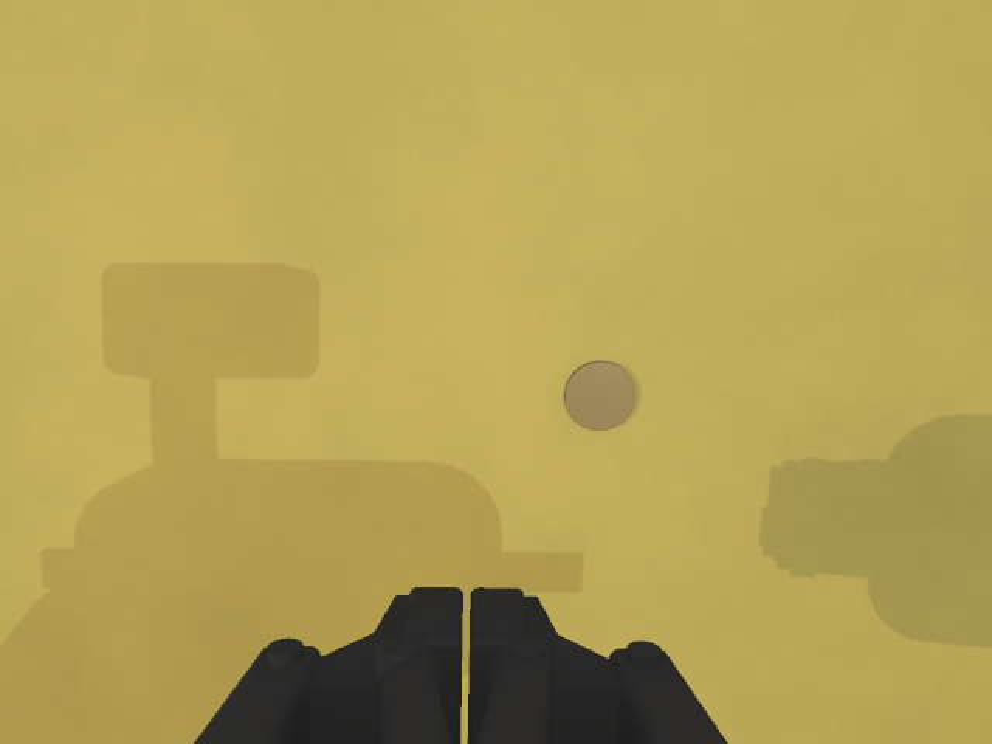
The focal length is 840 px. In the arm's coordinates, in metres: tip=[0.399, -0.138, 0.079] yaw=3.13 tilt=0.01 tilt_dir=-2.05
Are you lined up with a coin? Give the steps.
Coin: pixel (600, 396)
Where the gripper would land: (466, 488)
Offset right in the image ≈ 0.034 m
Offset up in the image ≈ 0.026 m
Image right, in the arm's axes = (cos(yaw), sin(yaw)) = (cos(3.13), sin(3.13)) = (-1.000, 0.012)
Image up, in the arm's axes = (-sin(yaw), cos(yaw)) = (-0.012, -1.000)
Move = offset right * image right + offset up * image up = 0.034 * (-1.000, 0.012) + 0.026 * (-0.012, -1.000) = (-0.034, -0.026) m
Target = tip + move = (0.399, -0.138) + (-0.034, -0.026) = (0.365, -0.164) m
Distance to move = sqrt((-0.034)^2 + (-0.026)^2) = 0.043 m
Lined up (within 0.02 m)? 0.043 >= 0.02, so no
